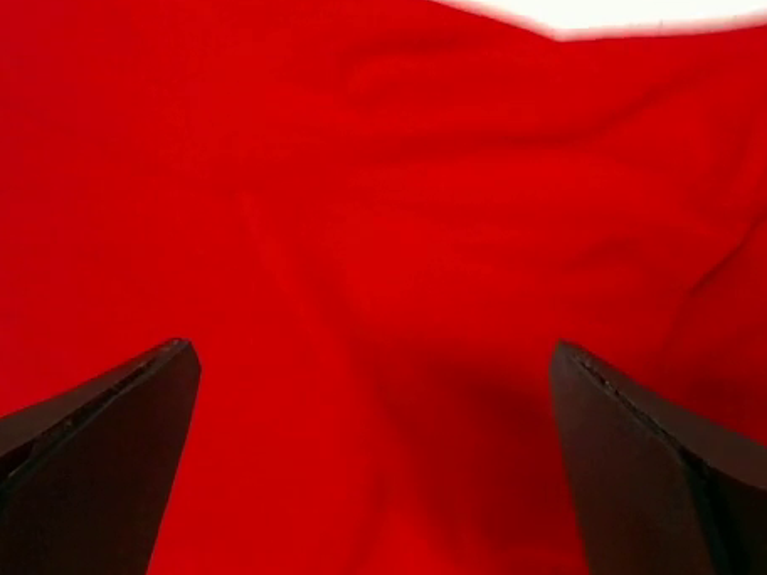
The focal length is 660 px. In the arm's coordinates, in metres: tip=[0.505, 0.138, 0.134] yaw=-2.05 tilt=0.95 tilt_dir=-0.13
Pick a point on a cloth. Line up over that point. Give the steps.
Cloth: at (372, 190)
Spot straight below the gripper: (512, 320)
Gap right in the picture ≈ -0.059 m
Gap up in the picture ≈ 0.051 m
Picture right, in the arm's axes = (cos(yaw), sin(yaw)) = (cos(-2.05), sin(-2.05)) = (-0.461, -0.887)
Picture up, in the arm's axes = (-sin(yaw), cos(yaw)) = (0.887, -0.461)
Move = gap right · picture right + gap up · picture up = -0.059 · (-0.461, -0.887) + 0.051 · (0.887, -0.461) = (0.072, 0.029) m
New position = tip + move = (0.505, 0.138) + (0.072, 0.029) = (0.577, 0.167) m
Length of the move = √(0.072² + 0.029²) = 0.078 m
Already lined up (within 0.02 m)? 0.078 ≥ 0.02, so no
